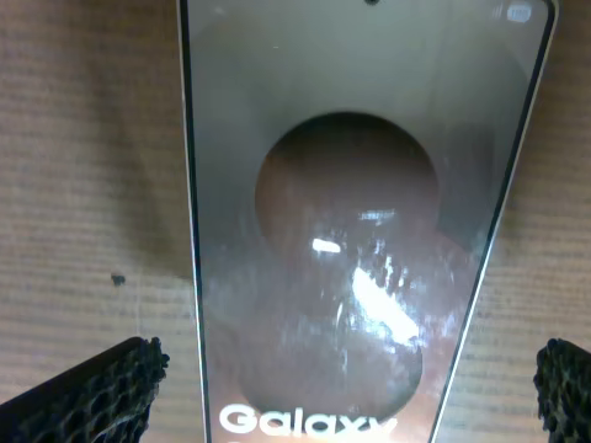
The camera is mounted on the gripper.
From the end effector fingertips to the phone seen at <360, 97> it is 62 millimeters.
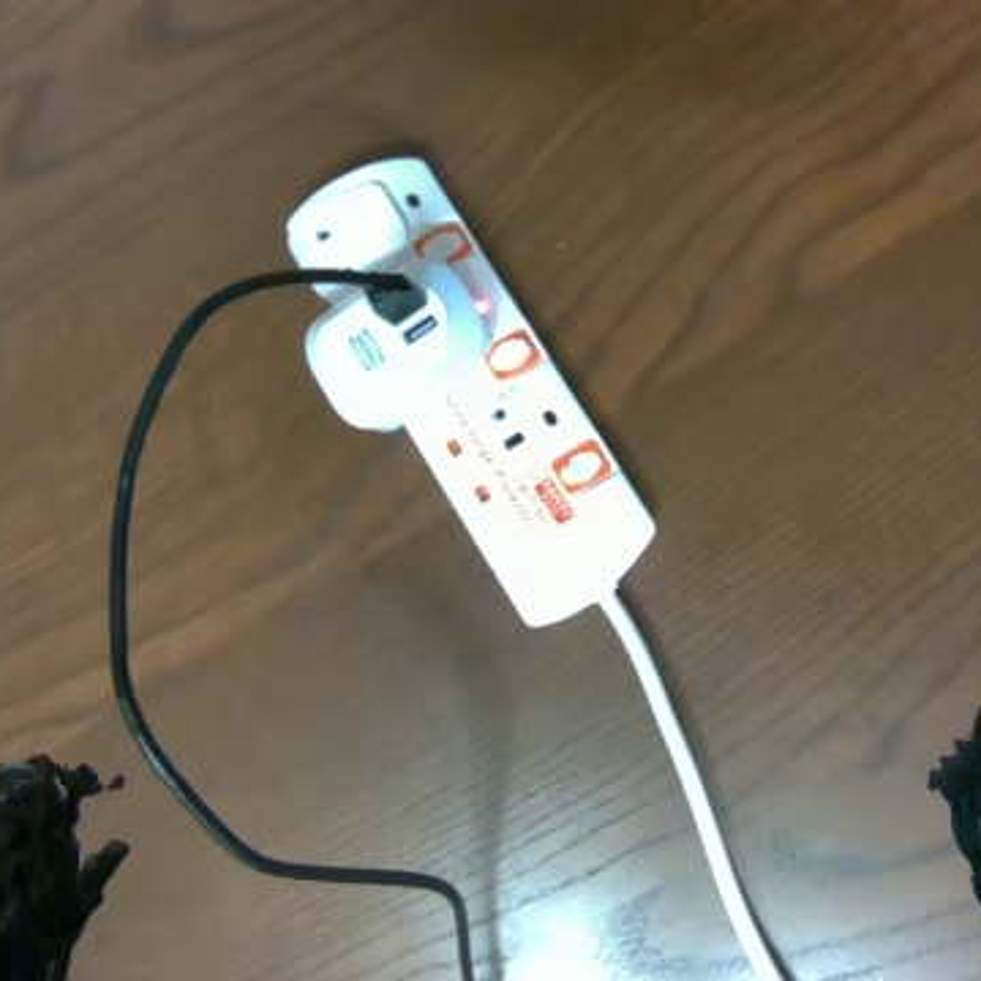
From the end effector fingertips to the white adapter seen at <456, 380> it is 266 millimeters.
